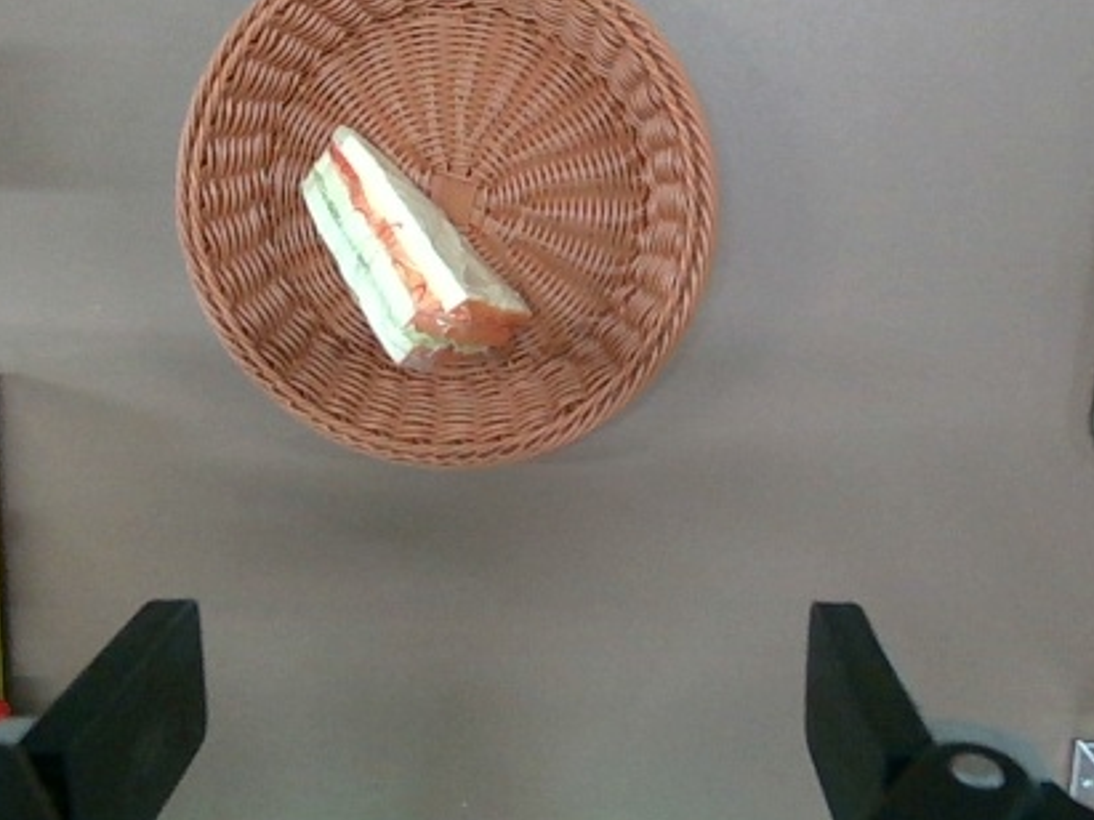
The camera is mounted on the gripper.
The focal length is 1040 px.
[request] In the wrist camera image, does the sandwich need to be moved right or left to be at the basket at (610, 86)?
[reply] right
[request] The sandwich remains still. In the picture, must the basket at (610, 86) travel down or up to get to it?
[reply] down
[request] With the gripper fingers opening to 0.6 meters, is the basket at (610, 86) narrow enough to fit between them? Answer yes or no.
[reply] yes
